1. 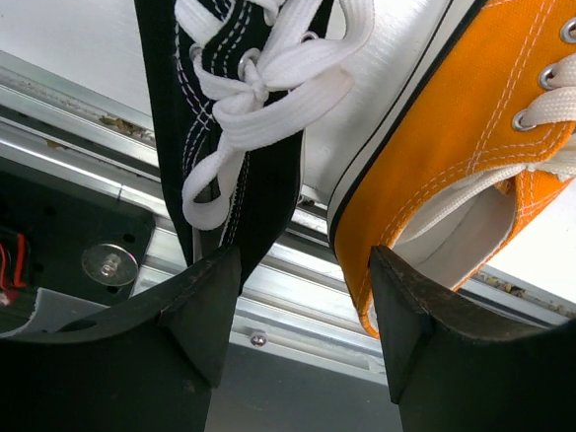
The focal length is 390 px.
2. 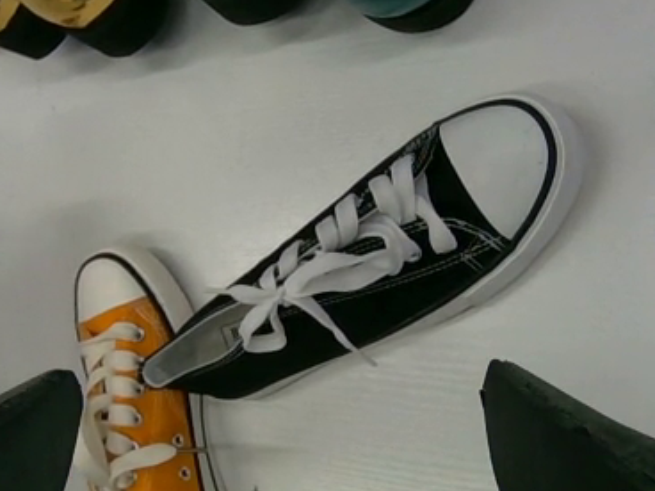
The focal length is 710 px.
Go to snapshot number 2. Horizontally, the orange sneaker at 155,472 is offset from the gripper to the left.
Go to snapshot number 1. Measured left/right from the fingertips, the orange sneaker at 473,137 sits 63 mm to the right.
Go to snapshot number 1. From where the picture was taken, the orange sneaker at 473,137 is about 141 mm away.
